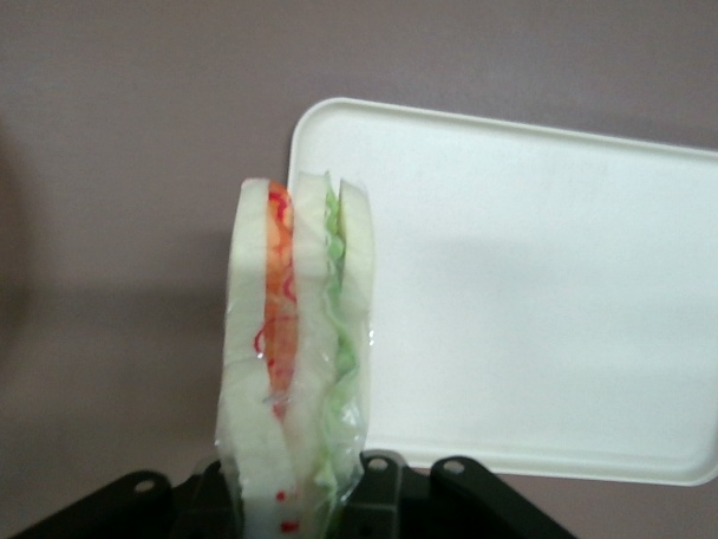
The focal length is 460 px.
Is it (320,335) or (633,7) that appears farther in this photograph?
(633,7)

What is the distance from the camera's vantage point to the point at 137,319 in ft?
1.120

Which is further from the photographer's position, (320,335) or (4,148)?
(4,148)

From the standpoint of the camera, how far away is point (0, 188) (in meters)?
0.324

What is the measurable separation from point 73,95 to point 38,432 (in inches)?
9.89

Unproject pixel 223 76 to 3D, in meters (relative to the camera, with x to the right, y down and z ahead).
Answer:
(-0.095, -0.135, 0.322)

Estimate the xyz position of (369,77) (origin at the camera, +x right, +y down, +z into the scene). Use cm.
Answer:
(0.7, -13.7, 32.7)

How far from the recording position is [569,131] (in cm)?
33.4

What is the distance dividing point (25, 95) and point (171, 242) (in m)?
0.138

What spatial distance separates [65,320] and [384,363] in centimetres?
24.0

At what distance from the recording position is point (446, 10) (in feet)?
1.063

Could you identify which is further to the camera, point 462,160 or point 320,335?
point 462,160

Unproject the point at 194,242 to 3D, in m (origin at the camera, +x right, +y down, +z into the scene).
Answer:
(-0.121, -0.019, 0.336)

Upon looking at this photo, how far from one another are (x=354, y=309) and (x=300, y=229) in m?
0.027

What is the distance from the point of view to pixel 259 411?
0.105 metres

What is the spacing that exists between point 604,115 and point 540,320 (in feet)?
0.528

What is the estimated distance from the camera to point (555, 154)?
33.8 cm

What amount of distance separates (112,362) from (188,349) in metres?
0.057

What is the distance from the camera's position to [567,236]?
346 mm

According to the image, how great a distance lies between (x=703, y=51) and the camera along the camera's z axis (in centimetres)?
33.6

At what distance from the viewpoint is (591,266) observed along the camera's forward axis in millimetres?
350
